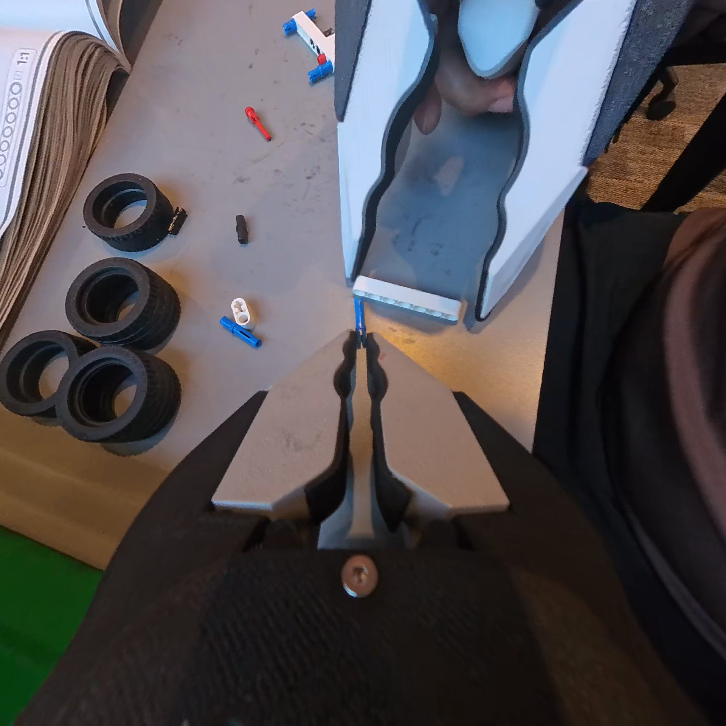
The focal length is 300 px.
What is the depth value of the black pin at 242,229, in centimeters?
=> 17.0
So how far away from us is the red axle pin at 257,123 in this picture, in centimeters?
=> 18.9
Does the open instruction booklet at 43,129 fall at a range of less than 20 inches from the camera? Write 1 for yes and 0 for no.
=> 1
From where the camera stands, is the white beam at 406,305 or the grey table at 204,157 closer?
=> white beam
